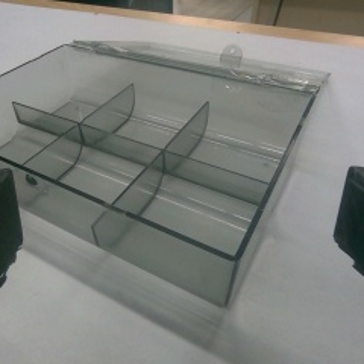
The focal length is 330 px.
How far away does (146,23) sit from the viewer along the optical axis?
1.365 ft

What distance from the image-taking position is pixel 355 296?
0.480ft

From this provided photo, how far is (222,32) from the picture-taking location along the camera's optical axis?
390 mm

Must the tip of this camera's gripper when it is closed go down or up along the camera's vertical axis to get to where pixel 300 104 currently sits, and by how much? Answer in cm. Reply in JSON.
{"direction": "up", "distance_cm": 5.0}

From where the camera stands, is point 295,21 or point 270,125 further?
point 295,21

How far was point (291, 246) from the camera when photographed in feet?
0.54

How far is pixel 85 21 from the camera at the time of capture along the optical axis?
0.42 m

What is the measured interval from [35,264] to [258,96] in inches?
6.01

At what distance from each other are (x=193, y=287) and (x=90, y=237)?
0.05m

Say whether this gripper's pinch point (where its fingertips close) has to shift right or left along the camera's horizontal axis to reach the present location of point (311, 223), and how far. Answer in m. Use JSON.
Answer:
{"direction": "right", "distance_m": 0.067}

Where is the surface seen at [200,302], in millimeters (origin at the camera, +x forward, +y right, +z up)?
(141, 8, -51)

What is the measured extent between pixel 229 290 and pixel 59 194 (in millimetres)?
76

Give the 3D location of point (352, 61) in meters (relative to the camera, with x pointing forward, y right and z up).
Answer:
(0.329, 0.163, 0.116)

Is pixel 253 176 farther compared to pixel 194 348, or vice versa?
pixel 253 176

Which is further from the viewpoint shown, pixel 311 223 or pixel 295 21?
pixel 295 21

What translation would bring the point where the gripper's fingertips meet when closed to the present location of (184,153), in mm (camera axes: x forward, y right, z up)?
(96, 2, 24)

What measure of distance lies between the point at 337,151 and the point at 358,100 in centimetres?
7.7

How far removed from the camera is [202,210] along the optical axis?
17.9 cm

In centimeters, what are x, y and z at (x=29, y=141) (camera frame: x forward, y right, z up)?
(22.2, -10.7, 2.8)

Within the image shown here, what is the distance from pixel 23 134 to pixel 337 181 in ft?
0.69

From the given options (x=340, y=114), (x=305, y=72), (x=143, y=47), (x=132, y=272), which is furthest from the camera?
(x=143, y=47)

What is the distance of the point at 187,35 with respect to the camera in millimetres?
381

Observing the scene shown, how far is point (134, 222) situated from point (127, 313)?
45 millimetres

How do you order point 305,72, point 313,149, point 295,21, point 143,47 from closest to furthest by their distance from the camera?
point 313,149 < point 305,72 < point 143,47 < point 295,21

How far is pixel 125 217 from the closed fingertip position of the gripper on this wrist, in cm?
2.2

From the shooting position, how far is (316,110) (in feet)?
0.86

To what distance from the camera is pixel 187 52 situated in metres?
0.34
